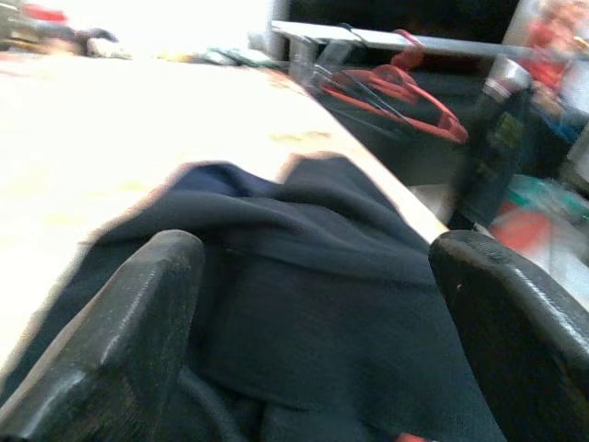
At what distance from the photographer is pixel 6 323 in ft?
0.686

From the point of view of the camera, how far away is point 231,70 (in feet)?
2.618

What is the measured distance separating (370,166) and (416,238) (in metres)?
0.277

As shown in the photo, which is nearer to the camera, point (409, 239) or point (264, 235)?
point (264, 235)

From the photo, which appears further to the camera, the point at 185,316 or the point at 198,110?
the point at 198,110

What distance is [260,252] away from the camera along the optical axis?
0.514 feet

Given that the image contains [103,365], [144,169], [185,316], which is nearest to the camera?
[103,365]

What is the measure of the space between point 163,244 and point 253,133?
1.379 feet

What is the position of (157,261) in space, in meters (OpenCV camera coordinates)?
(-0.029, 0.008, 0.077)

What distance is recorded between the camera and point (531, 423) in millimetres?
64

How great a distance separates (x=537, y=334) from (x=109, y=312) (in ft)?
0.236

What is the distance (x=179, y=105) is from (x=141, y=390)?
54.6cm

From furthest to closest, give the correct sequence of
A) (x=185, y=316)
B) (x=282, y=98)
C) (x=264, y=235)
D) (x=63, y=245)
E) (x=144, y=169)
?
(x=282, y=98) > (x=144, y=169) > (x=63, y=245) > (x=264, y=235) > (x=185, y=316)

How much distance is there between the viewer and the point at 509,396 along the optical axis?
0.069 m

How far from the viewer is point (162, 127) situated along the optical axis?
1.549 feet

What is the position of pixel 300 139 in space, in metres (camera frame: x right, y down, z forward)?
(0.005, -0.108, 0.495)

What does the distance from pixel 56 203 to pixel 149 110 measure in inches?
9.84

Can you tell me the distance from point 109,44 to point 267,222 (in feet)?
4.321

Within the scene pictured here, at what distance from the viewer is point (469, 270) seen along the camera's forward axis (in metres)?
0.082

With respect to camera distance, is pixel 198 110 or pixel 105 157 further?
pixel 198 110

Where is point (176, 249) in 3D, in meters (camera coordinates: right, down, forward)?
(-0.028, 0.007, 0.086)

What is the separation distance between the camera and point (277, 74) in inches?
31.96

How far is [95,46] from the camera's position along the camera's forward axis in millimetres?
1167
